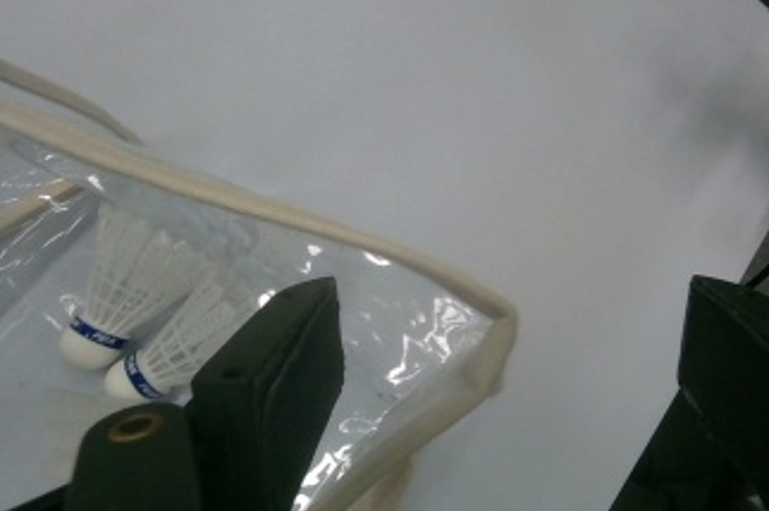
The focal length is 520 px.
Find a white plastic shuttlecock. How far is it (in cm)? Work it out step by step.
Position in the image: (146, 271)
Opposite edges: (115, 360), (153, 229)
Size in pixels = √((153 - 115)² + (360 - 229)²) = 136 px
Real size ≈ 6.6 cm
Distance = focal length × real size / size in pixels = 520 × 6.6 / 136 = 25.2 cm
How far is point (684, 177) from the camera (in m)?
0.44
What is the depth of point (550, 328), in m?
0.36
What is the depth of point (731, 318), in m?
0.08
